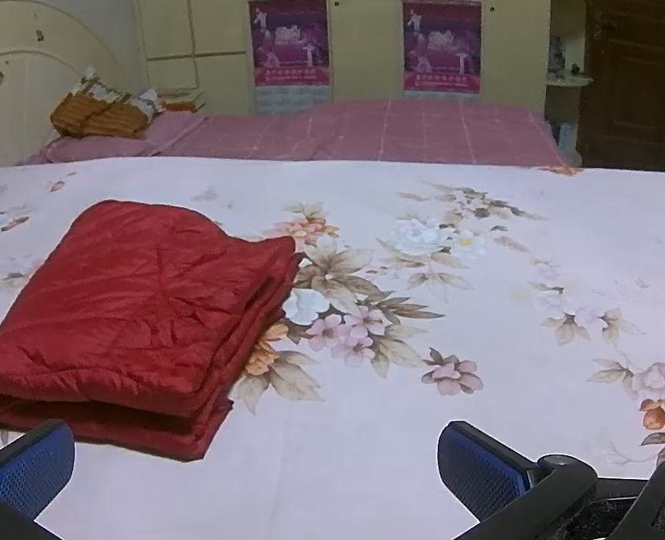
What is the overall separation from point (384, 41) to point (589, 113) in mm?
1228

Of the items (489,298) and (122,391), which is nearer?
(122,391)

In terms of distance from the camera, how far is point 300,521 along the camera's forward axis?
28.9 cm

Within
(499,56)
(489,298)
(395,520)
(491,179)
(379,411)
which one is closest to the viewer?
(395,520)

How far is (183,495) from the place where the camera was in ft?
0.999

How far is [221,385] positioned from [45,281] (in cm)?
18.3

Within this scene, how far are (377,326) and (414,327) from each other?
3.2cm

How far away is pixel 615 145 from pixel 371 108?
5.353 feet

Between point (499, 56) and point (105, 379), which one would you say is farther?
point (499, 56)

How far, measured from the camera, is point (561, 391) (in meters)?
0.377

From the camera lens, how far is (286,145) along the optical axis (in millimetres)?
1751

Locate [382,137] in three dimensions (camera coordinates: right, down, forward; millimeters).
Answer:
(161, -414, 1713)

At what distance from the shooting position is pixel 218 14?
7.661ft

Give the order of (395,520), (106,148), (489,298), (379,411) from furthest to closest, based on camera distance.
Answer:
(106,148) > (489,298) > (379,411) > (395,520)

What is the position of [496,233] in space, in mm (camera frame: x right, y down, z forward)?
(189, -42, 618)

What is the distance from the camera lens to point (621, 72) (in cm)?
257.2

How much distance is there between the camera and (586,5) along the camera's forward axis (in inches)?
95.41

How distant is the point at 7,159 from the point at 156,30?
3.853 ft

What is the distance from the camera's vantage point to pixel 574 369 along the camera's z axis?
1.302 ft

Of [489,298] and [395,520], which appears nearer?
[395,520]

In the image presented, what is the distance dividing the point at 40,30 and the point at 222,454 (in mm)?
1841

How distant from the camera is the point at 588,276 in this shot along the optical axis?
526 mm

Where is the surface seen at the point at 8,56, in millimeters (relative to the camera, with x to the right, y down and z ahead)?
(-1008, -700, 1463)
